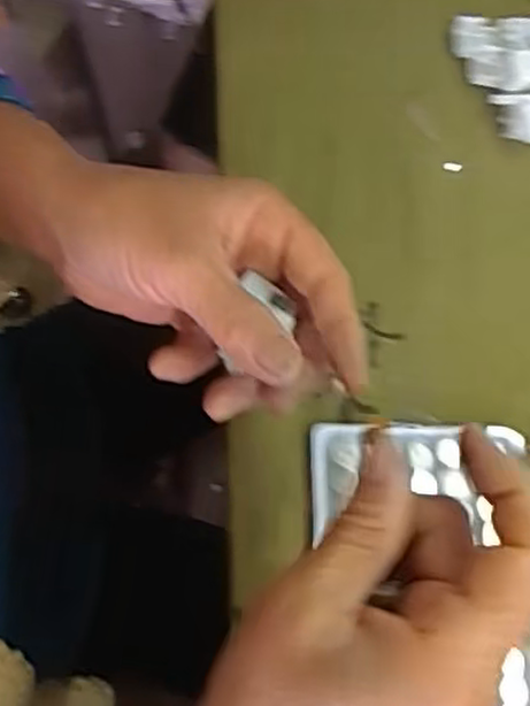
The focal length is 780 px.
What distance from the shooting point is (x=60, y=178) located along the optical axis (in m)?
0.29

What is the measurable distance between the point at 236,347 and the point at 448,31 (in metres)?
0.23

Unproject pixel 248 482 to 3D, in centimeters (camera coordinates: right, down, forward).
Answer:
(-0.8, 5.6, 37.6)

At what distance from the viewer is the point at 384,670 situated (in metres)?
0.22

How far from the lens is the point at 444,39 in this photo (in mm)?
398

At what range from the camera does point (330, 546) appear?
24.6 centimetres

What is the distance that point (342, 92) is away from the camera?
39.2cm

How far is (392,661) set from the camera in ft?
0.74

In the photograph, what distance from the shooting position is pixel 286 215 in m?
0.29

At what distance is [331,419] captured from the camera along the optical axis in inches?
14.76

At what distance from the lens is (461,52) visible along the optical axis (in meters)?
0.40

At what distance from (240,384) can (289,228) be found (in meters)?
0.06

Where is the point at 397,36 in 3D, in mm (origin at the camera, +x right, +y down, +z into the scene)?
(71, -170, 400)

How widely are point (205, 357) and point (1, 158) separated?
0.12 metres

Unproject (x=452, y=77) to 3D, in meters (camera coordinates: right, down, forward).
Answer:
(0.099, -0.146, 0.401)
